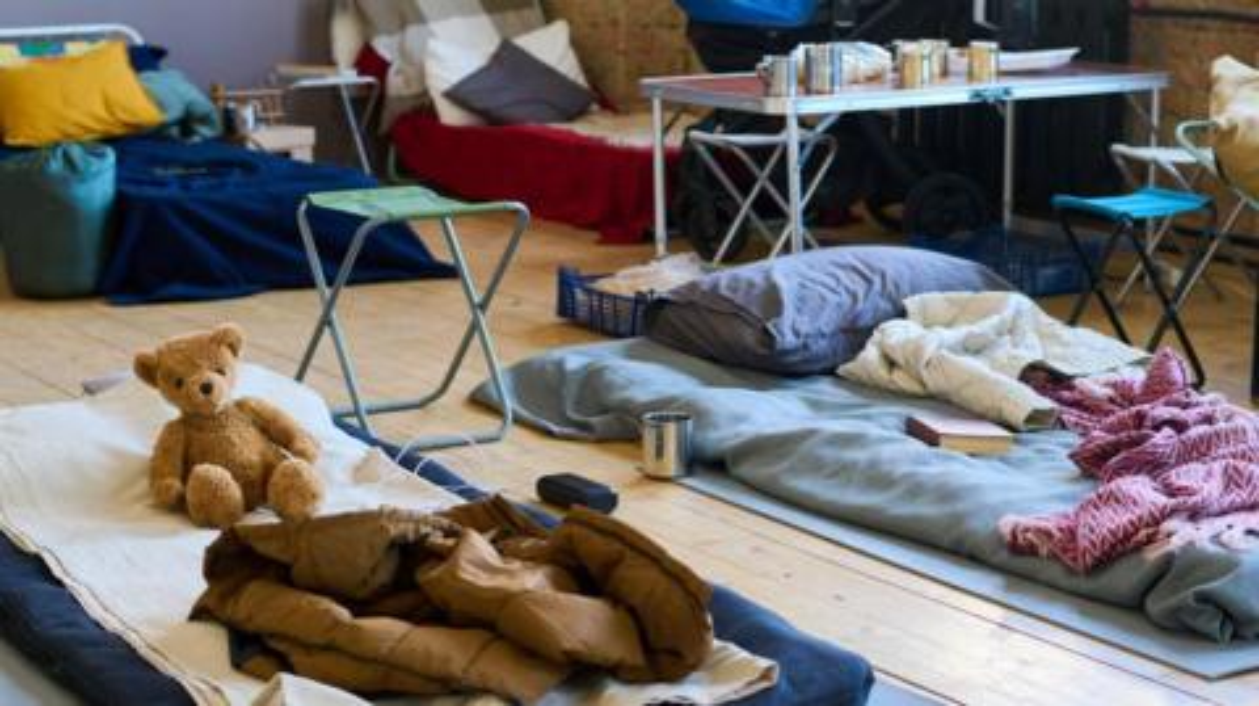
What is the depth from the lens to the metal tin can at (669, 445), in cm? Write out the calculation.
Edges: (667, 411), (667, 480)
Actual span parallel to the image plane: about 14.9 cm
Span in the image = 480 - 411 = 69 px
Focal length: about 2020 px
Depth = focal length * actual span / span in the image = 2020 * 14.9 / 69 = 436.2 cm
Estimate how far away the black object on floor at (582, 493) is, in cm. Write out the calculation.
Edges: (535, 487), (618, 496)
Actual span parallel to the image plane: about 17.2 cm
Span in the image = sqrt((618 - 535)^2 + (496 - 487)^2) = 83 px
Depth = focal length * actual span / span in the image = 2020 * 17.2 / 83 = 418.6 cm
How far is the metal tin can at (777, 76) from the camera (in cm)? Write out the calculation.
Edges: (756, 73), (799, 73)
Actual span parallel to the image plane: about 12.2 cm
Span in the image = 799 - 756 = 43 px
Depth = focal length * actual span / span in the image = 2020 * 12.2 / 43 = 573.1 cm
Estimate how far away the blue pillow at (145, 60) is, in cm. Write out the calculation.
Edges: (128, 54), (168, 54)
Actual span parallel to the image plane: about 15.7 cm
Span in the image = 168 - 128 = 40 px
Depth = focal length * actual span / span in the image = 2020 * 15.7 / 40 = 792.9 cm
